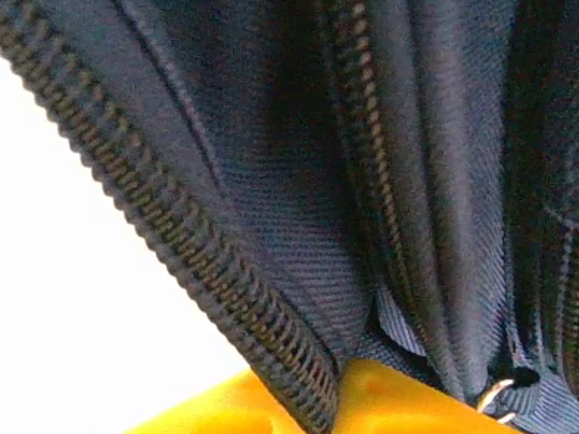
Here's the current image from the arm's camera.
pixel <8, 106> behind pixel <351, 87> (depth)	7.3 centimetres
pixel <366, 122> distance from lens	7.1 centimetres
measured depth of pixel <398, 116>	7.0 centimetres
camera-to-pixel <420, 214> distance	7.9 centimetres
